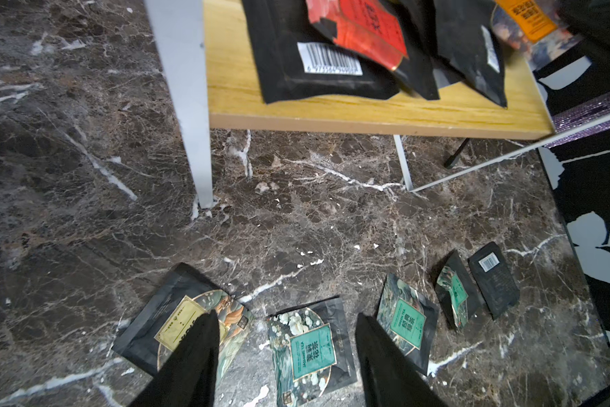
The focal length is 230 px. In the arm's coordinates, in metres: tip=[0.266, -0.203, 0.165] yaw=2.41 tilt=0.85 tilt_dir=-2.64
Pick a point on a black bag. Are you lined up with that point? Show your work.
Black bag: pixel (312, 78)
Spot straight below the gripper: (243, 297)
Gap right in the image: about 0.001 m
Gap up in the image: about 0.103 m
Image right, in the arm's axes = (cos(yaw), sin(yaw)) = (cos(2.41), sin(2.41)) = (-0.744, 0.668)
Image up, in the arm's axes = (-sin(yaw), cos(yaw)) = (-0.668, -0.744)
Move = gap right * image right + gap up * image up = 0.001 * (-0.744, 0.668) + 0.103 * (-0.668, -0.744) = (-0.070, -0.076) m
Target = tip + move = (0.266, -0.203) + (-0.070, -0.076) = (0.196, -0.279) m
Length of the move = sqrt((-0.070)^2 + (-0.076)^2) = 0.103 m
Lined up (within 0.02 m)? 0.103 >= 0.02, so no
